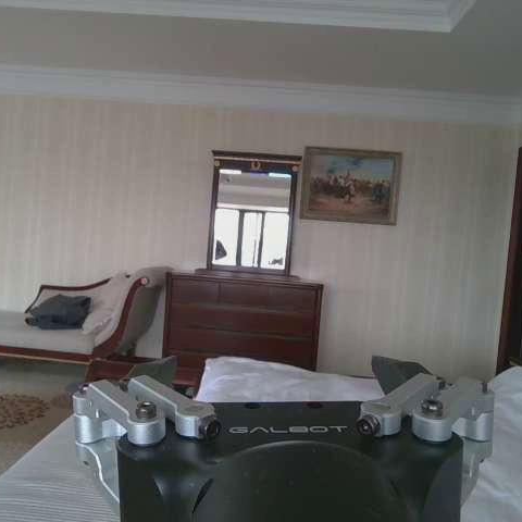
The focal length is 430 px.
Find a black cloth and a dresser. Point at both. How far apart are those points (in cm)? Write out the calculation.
Black cloth: pixel (60, 312), depth ≈ 309.0 cm
Dresser: pixel (253, 315), depth ≈ 316.3 cm
Offset in the image plane ≈ 139.9 cm
Depth offset = 316.3 - 309.0 = 7.3 cm
Straight-line distance = √(offset in the image plane² + depth offset²) = √(139.9² + 7.3²) = 140.1 cm
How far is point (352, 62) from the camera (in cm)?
305.3
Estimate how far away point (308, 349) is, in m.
3.157
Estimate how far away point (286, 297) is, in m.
3.152
